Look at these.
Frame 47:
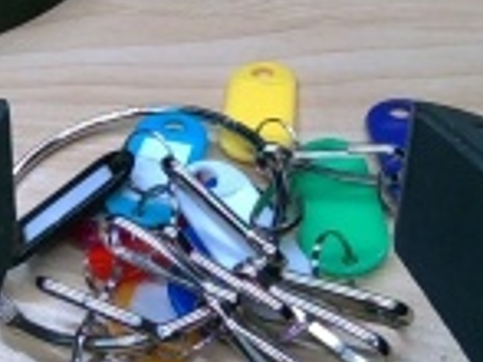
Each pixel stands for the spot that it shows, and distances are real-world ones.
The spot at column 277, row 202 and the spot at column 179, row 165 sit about 27 millimeters from each other.
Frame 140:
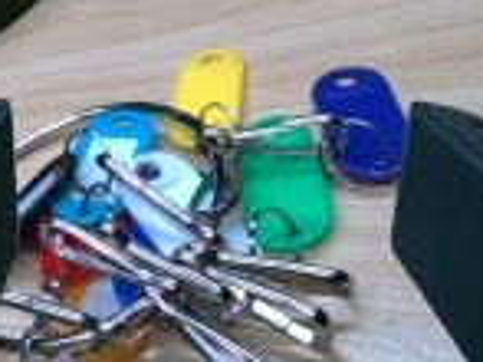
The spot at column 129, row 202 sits 177 millimeters from the camera.
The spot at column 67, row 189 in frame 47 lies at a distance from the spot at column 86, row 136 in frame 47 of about 38 millimeters.
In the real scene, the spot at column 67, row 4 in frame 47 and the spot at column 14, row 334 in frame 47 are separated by 150 millimeters, point to point.
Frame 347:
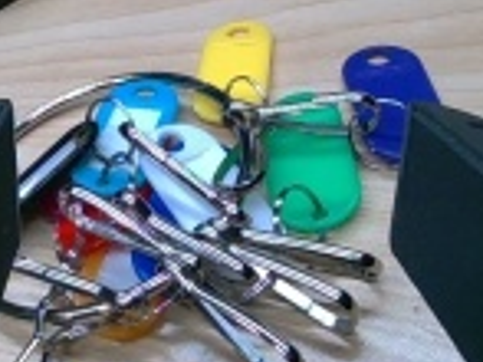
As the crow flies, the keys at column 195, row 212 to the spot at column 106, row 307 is 29 millimeters.
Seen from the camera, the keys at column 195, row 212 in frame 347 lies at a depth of 165 millimeters.
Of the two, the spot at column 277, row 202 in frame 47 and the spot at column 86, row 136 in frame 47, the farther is the spot at column 86, row 136 in frame 47.
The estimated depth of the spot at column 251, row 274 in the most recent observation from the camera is 155 millimeters.
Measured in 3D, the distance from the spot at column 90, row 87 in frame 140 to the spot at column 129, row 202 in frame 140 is 77 millimeters.
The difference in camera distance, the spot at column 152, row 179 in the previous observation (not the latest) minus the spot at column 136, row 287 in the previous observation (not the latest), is 25 millimeters.
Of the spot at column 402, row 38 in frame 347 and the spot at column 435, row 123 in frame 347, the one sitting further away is the spot at column 402, row 38 in frame 347.
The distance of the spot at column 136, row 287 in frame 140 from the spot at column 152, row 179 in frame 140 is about 35 millimeters.
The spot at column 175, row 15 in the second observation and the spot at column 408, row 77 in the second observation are 91 millimeters apart.
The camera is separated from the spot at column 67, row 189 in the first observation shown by 188 millimeters.
